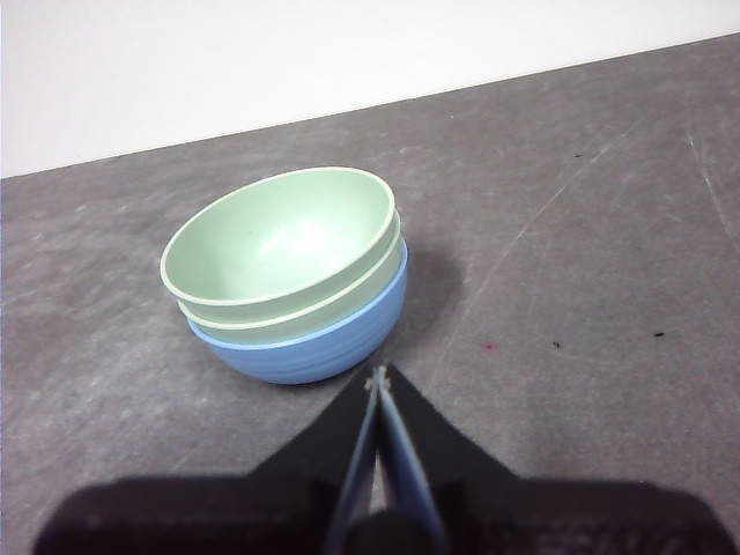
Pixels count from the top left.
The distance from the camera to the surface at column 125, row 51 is 72 cm.
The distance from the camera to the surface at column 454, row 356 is 31 cm.
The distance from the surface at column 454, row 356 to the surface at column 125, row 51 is 67 cm.
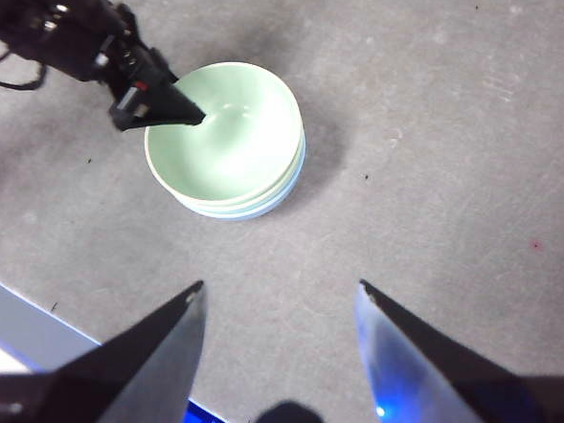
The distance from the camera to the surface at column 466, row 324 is 37 cm.
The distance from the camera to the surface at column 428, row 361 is 8 cm.
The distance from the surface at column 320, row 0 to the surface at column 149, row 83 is 28 cm.
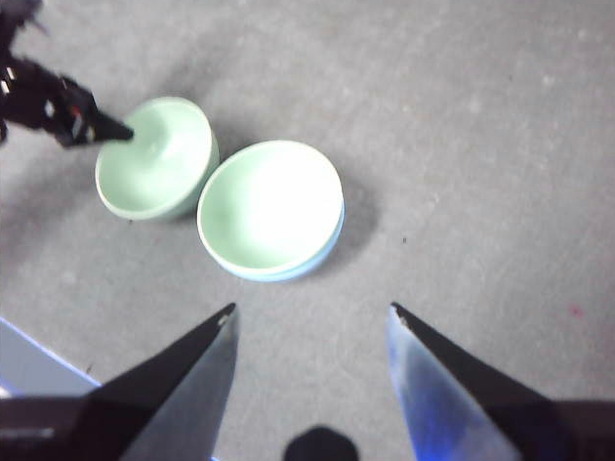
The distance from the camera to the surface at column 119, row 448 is 6 cm.
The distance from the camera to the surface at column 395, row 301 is 41 cm.
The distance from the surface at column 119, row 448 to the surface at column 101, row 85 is 64 cm.
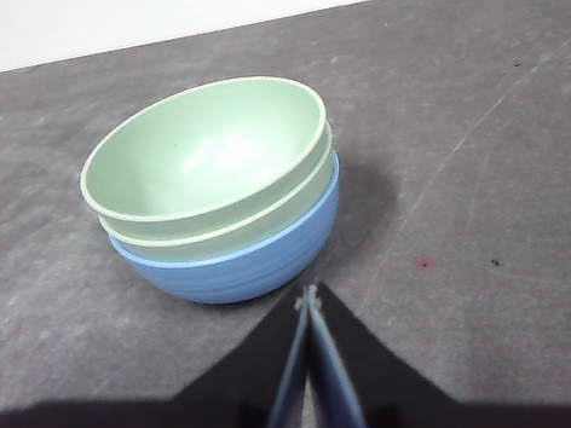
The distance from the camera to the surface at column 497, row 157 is 36 cm.
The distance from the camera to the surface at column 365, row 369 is 9 cm.
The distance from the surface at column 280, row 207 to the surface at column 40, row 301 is 20 cm.
